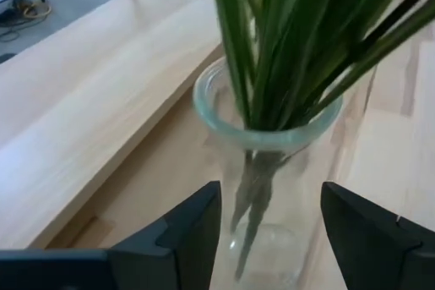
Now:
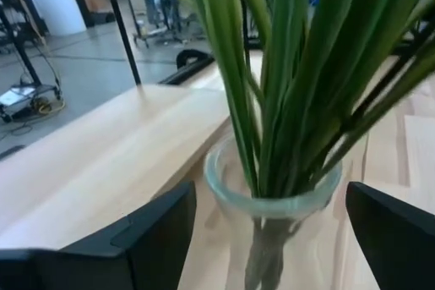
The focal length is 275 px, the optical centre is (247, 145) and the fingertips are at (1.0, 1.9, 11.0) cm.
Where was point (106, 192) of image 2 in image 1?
[103, 108]
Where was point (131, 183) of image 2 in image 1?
[129, 99]
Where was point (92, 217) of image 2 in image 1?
[89, 134]
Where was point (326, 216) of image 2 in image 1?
[321, 145]
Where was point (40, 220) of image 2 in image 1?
[39, 135]
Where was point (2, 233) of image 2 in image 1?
[1, 148]
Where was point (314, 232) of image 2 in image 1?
[305, 165]
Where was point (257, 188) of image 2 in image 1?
[250, 118]
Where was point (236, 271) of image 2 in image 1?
[228, 193]
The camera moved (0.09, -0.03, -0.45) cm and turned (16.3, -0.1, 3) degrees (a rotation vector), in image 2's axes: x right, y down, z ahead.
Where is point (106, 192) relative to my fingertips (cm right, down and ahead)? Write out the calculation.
In image 1: (103, 108)
Lens distortion: small
Without the rotation = (103, 108) rotated by (-16.3, 0.1, -3) degrees = (103, 194)
Disparity in x = 103 − 106 = -3 px, too small to triangulate
Depth by eye ≈ 24.9 cm
Right of the camera = (x − centre x) × depth ÷ focal length = (106 − 247) × 24.9 ÷ 275 = -12.8 cm
Down from the camera = (y − centre y) × depth ÷ focal length = (192 − 145) × 24.9 ÷ 275 = 4.3 cm
From the fingertips = (right, down, depth) − fingertips = (-12.8, 4.3, 24.9) − (1.0, 1.9, 11.0) = (-13.8, 2.4, 13.9) cm
Between the fingers? no
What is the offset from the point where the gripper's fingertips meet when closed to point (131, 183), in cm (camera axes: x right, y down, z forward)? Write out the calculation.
In image 1: (129, 99)
Lens distortion: small
Without the rotation = (129, 99) rotated by (-16.3, 0.1, -3) degrees = (130, 184)
Disparity in x = 130 − 131 = -1 px, too small to triangulate
Depth by eye ≈ 25.9 cm
Right of the camera = (x − centre x) × depth ÷ focal length = (131 − 247) × 25.9 ÷ 275 = -10.9 cm
Down from the camera = (y − centre y) × depth ÷ focal length = (183 − 145) × 25.9 ÷ 275 = 3.6 cm
From the fingertips = (right, down, depth) − fingertips = (-10.9, 3.6, 25.9) − (1.0, 1.9, 11.0) = (-11.9, 1.7, 14.9) cm
Between the fingers? no
